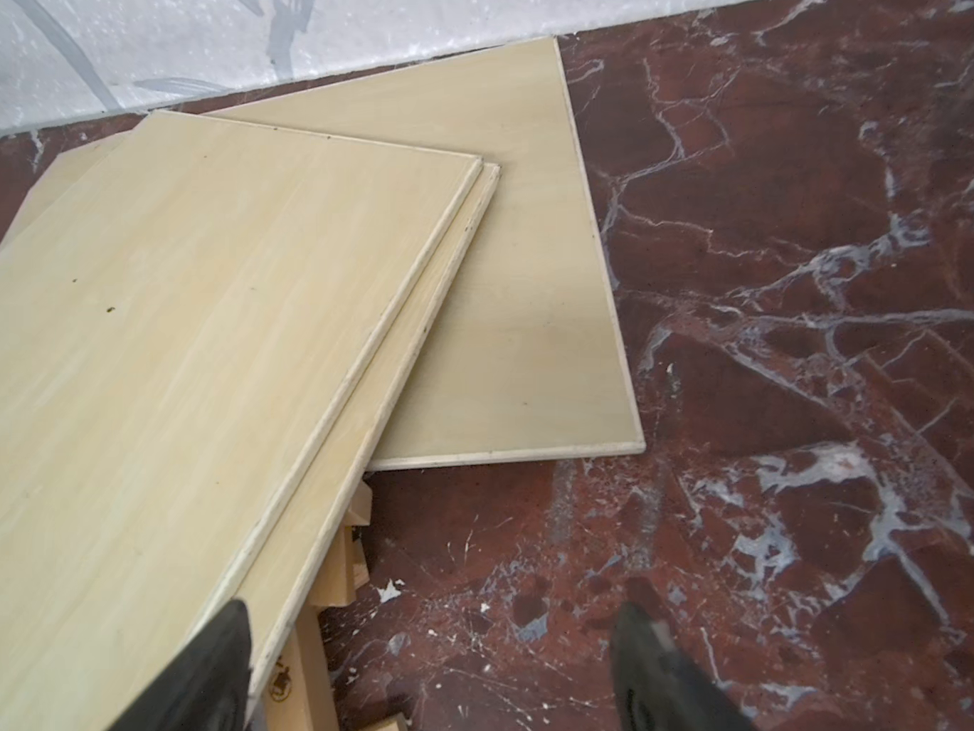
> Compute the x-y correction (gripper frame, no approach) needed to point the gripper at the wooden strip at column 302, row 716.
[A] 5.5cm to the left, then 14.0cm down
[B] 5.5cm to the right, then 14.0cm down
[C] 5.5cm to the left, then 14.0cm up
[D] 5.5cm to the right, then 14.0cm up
[A]
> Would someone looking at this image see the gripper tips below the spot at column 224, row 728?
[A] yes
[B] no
[B]
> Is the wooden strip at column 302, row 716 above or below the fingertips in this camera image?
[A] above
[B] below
[B]
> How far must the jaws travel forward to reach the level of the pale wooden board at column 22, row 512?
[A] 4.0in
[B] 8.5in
[A]
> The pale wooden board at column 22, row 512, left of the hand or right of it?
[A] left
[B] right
[A]
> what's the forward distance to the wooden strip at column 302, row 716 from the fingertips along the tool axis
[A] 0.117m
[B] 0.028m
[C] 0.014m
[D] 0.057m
[D]
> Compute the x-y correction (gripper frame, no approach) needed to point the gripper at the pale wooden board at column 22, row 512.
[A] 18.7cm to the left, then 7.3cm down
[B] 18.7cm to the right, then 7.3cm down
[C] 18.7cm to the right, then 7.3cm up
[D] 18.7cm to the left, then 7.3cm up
[A]
